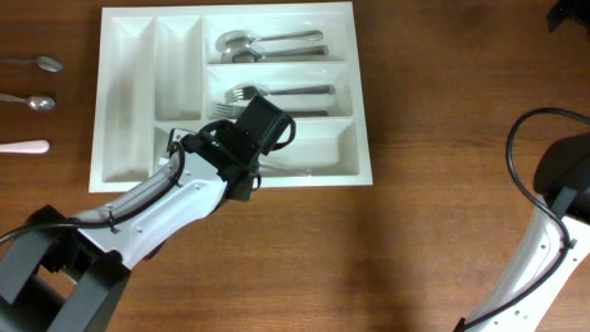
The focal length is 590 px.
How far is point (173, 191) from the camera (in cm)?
54.9
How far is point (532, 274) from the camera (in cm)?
63.5
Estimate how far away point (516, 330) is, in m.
0.66
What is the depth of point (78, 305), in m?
0.44
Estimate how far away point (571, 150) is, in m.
0.58
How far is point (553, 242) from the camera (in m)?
0.62
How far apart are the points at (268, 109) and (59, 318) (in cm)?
33.3
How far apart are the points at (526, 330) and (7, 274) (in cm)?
55.2
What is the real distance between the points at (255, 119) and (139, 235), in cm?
23.7
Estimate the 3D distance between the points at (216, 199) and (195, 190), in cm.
4.1
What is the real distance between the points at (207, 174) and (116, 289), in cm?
18.0
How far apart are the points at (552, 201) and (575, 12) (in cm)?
26.9
